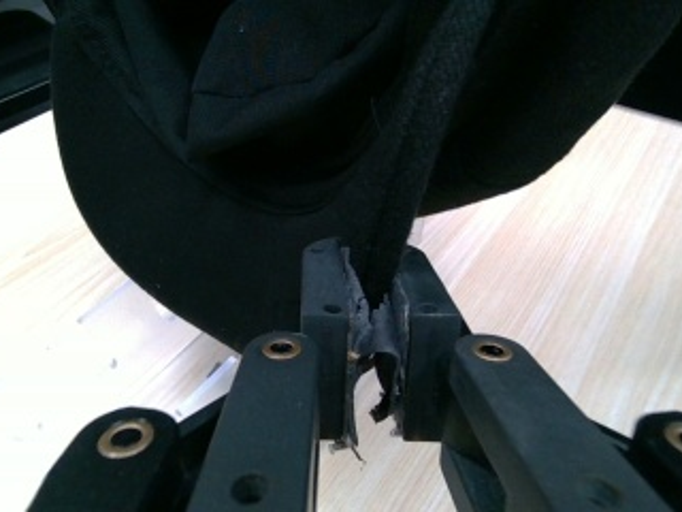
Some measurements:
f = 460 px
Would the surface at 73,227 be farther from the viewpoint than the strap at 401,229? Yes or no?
yes
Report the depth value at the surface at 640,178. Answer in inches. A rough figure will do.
15 in
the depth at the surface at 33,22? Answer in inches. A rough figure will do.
44 in
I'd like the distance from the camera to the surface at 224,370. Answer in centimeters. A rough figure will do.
26 cm
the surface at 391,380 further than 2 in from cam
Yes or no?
yes
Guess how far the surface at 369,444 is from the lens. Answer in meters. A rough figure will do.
0.23 m
